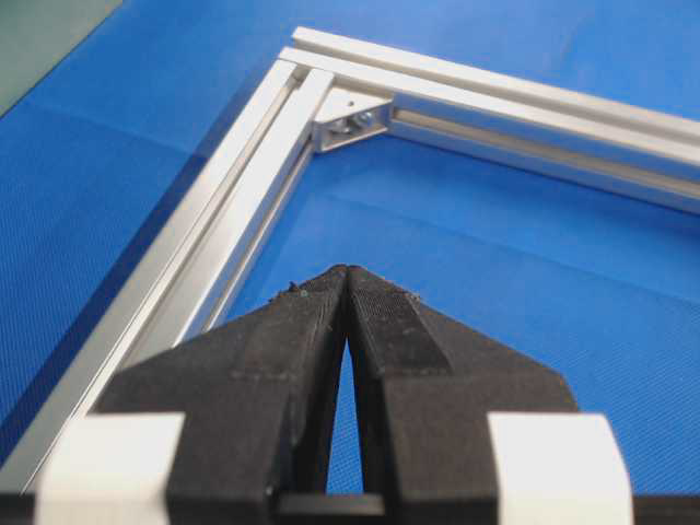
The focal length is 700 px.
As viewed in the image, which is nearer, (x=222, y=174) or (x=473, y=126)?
(x=222, y=174)

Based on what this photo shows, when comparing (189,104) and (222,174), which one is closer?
(222,174)

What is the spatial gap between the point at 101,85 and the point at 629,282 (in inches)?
10.63

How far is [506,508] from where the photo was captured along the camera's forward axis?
6.1 cm

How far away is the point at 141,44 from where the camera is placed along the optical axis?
0.378 meters

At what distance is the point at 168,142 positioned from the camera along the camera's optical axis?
1.086ft

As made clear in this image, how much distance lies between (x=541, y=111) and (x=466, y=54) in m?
0.098

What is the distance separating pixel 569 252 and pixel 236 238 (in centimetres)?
14.4

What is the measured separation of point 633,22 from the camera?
418mm

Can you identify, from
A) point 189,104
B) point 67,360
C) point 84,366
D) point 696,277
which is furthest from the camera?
point 189,104

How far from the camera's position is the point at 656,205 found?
0.328m

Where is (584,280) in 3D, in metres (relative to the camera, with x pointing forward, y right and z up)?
(0.291, 0.103, -0.009)

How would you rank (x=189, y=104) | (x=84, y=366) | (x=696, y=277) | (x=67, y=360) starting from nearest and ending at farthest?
(x=84, y=366) < (x=67, y=360) < (x=696, y=277) < (x=189, y=104)

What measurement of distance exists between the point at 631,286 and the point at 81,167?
0.248m

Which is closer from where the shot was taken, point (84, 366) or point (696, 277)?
point (84, 366)

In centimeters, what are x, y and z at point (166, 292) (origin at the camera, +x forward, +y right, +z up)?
(24.1, -5.9, -1.2)

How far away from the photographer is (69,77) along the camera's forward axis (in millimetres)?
358

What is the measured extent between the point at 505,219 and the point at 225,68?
16.9 centimetres

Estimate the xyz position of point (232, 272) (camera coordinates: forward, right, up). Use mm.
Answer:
(266, -40, -6)

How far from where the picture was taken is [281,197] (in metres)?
0.300

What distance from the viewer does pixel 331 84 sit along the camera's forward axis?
1.054 feet

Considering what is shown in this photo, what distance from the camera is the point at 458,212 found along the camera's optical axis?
309mm

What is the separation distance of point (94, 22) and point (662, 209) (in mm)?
312
